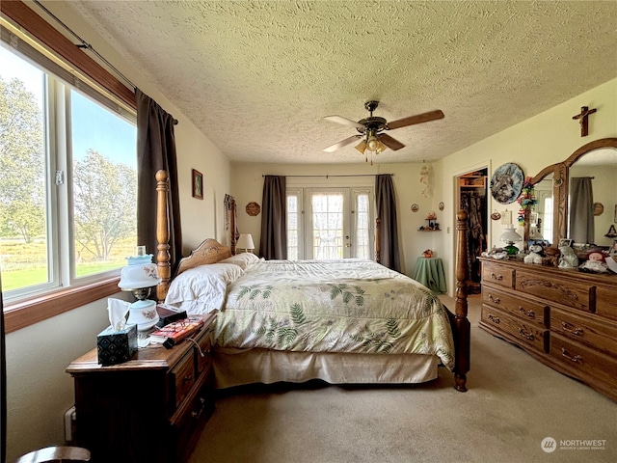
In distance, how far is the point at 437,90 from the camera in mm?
2238

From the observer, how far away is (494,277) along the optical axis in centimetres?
287

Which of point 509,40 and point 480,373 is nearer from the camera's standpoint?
point 509,40

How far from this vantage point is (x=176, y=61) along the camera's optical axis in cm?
183

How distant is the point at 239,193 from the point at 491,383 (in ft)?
14.4

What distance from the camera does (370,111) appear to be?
2.47 meters

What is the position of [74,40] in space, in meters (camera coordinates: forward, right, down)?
(1.42, -1.30, -1.06)

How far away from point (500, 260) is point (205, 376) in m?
3.03

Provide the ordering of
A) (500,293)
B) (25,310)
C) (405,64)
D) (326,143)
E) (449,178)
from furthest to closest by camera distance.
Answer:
(449,178) → (326,143) → (500,293) → (405,64) → (25,310)

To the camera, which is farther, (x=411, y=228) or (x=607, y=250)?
(x=411, y=228)

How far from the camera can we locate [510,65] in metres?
1.89

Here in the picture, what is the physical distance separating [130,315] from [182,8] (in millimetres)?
1678

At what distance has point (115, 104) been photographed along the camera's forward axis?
1.79 m

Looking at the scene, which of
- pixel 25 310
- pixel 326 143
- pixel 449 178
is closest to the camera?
pixel 25 310

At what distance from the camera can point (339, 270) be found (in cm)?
279

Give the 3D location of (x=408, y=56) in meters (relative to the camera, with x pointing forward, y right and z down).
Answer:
(1.79, 0.70, -1.23)

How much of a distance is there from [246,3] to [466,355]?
2.69m

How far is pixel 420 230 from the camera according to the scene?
4898 millimetres

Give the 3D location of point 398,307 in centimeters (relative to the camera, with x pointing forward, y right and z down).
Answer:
(195, 69, 58)

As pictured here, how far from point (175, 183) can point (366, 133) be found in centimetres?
178

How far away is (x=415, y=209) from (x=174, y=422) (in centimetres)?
477

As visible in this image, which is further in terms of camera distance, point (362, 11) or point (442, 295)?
point (442, 295)

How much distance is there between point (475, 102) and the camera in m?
2.49
